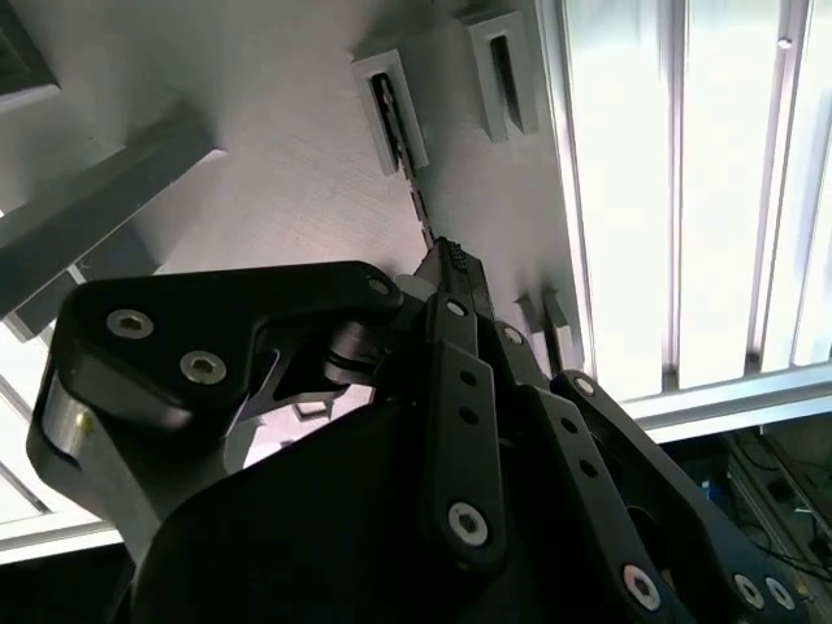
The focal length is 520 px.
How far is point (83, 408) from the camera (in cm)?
7.4
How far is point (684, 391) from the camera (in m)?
0.257
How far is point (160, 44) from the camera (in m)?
0.166
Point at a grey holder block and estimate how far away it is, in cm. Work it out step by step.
Pixel: (495, 35)
Edge pixels: (478, 80), (531, 68)
Apparent size = √((531 − 478)² + (80 − 68)²) = 54 px
Physical size ≈ 1.6 cm
Distance from the camera = focal length × physical size ÷ apparent size = 520 × 1.6 ÷ 54 = 15.4 cm
